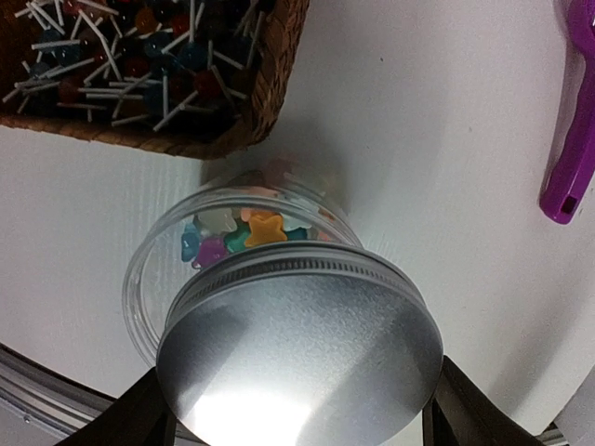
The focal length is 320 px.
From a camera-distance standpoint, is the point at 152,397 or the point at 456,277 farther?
the point at 456,277

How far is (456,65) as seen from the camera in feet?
0.506

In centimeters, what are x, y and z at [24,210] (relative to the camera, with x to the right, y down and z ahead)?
(-20.3, -1.0, 18.5)

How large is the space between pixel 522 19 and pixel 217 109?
20.2 cm

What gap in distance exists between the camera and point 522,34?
0.472ft

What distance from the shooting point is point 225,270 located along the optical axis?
0.077m

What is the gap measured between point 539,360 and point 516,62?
10.36 inches

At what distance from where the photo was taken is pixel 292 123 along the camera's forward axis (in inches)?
6.60

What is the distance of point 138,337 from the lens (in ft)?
0.702

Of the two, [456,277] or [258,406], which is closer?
[258,406]

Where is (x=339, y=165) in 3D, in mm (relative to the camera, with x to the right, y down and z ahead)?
(27, -32, 174)

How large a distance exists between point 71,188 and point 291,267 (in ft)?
0.611

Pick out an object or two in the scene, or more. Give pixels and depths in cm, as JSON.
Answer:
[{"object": "lid", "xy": [297, 345], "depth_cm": 7.4}]

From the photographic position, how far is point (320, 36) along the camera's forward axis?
153 mm

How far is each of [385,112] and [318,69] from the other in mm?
44

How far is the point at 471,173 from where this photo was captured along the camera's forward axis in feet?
0.569

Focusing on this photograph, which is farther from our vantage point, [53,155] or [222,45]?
[53,155]

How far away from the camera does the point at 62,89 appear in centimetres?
12.6
